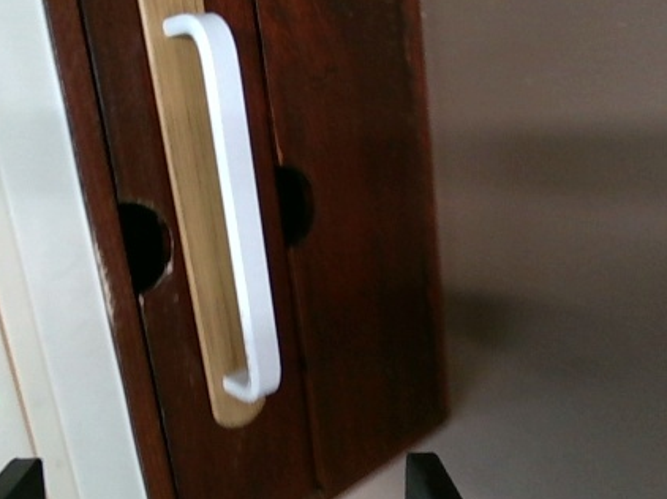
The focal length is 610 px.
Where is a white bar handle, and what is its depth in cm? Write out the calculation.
Location: (256, 381)
Edge pixels: (196, 15), (260, 398)
Apparent size = √((260 - 196)² + (398 - 15)²) = 388 px
Real size ≈ 16.0 cm
Distance from the camera = focal length × real size / apparent size = 610 × 16.0 / 388 = 25.2 cm
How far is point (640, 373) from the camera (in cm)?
27.9
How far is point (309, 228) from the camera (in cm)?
30.4
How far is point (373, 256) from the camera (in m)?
0.334
